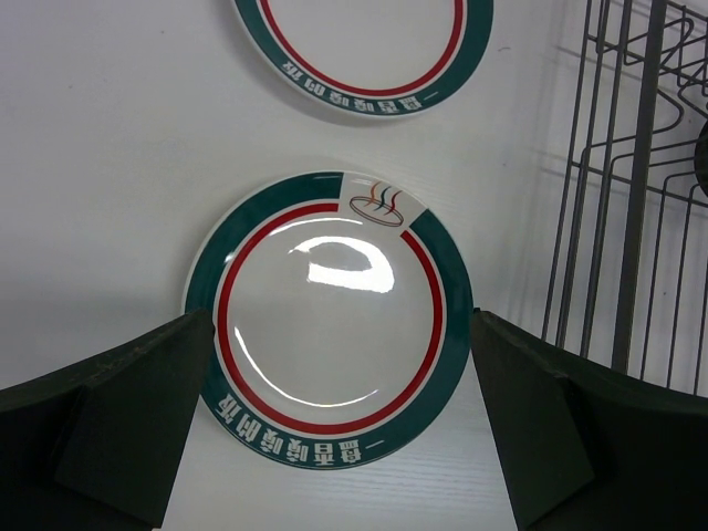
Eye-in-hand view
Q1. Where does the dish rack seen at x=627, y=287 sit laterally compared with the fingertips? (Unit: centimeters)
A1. Probably 16.9 cm right.

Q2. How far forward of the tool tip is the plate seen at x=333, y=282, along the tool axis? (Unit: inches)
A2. Around 4.2 in to go.

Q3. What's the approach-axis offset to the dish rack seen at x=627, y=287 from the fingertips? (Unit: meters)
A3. Estimated 0.072 m.

